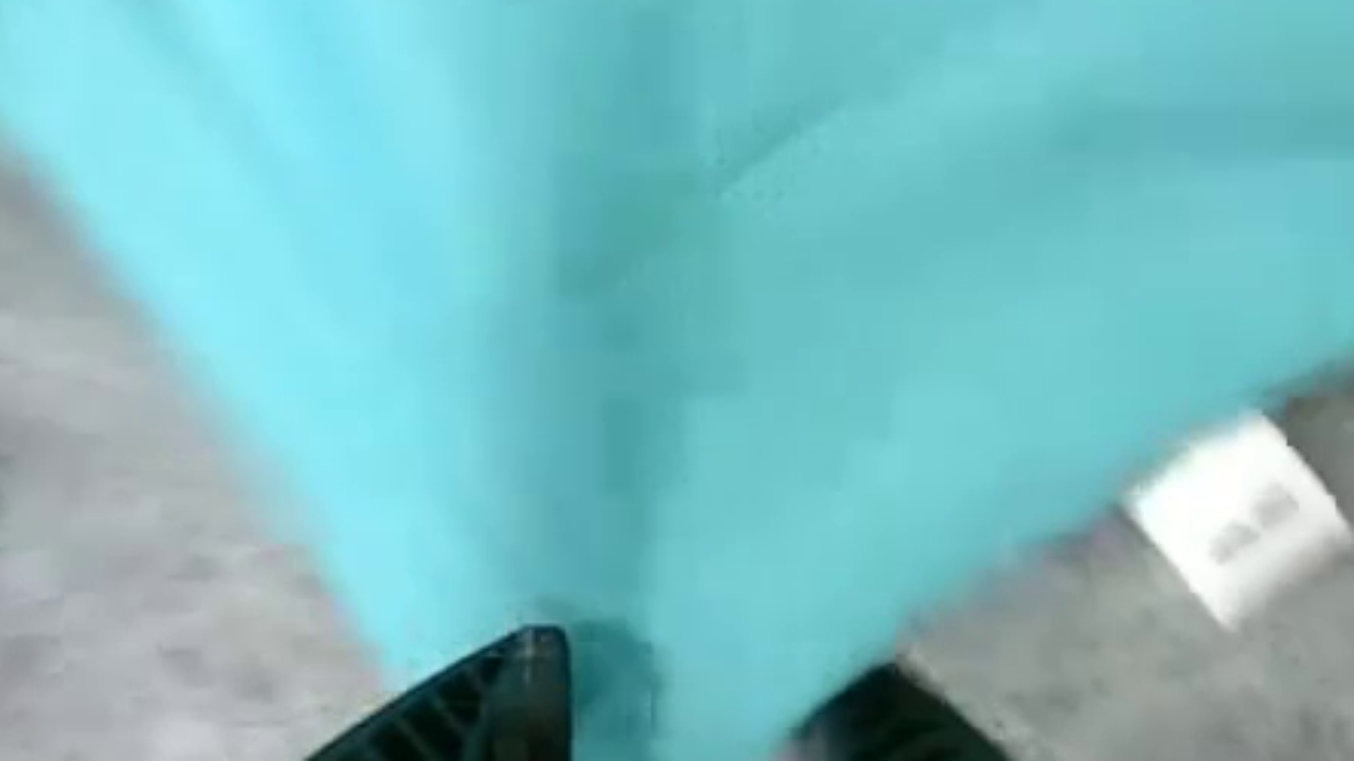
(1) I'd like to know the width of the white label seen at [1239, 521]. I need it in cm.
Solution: 1.5 centimeters
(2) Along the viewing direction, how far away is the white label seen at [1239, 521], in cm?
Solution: 13.2 centimeters
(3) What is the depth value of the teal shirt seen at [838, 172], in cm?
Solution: 12.4 centimeters
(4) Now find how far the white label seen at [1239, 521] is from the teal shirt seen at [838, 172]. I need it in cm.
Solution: 5.1 centimeters
